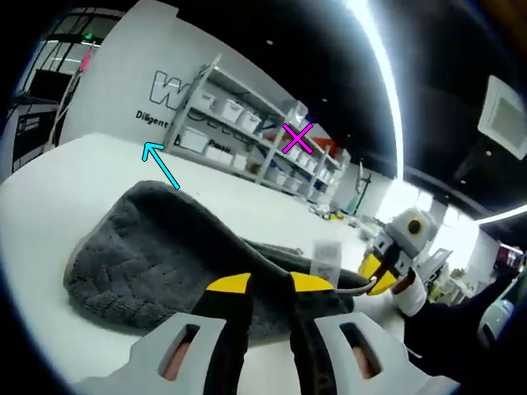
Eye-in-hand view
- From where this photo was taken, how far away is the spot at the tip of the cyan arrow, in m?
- Roughly 2.00 meters
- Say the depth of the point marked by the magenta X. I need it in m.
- Roughly 3.62 meters
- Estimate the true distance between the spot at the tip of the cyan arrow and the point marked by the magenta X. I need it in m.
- Roughly 2.94 meters
